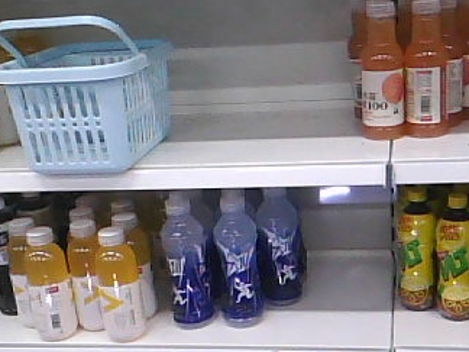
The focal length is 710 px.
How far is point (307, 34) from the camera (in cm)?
126.9
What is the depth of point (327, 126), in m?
1.18
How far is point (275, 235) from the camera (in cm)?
119.8
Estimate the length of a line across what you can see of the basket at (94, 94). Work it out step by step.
Physical size ≈ 24.9 cm
Opposite edges: (7, 94), (167, 94)
Size in pixels = 167 - 7 = 160 px
